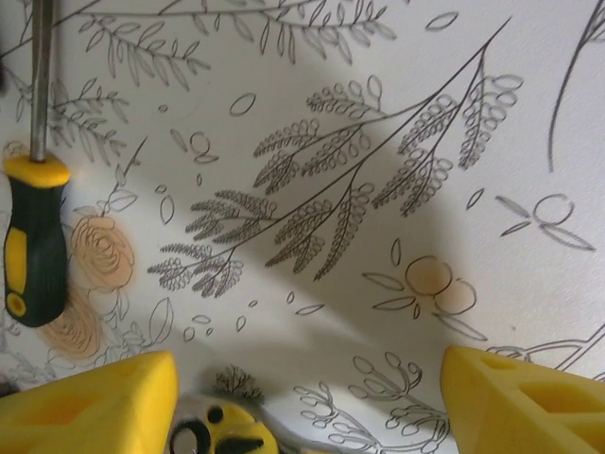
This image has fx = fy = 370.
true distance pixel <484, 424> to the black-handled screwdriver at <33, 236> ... 5.3 in
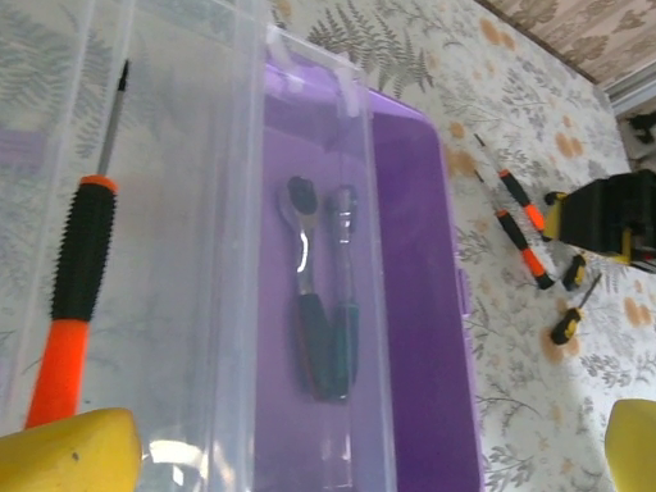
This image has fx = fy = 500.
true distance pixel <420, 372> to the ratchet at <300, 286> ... 3.9 in
